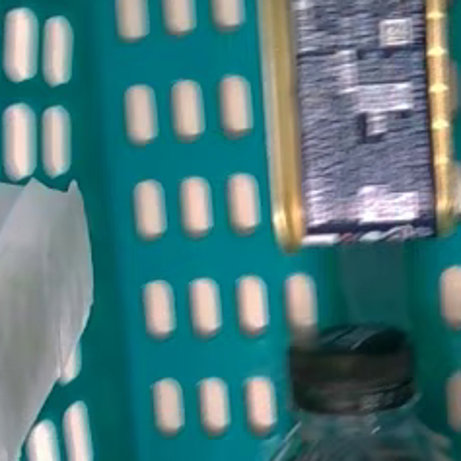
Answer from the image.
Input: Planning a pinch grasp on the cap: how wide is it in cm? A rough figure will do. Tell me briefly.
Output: Somewhere near 4 cm.
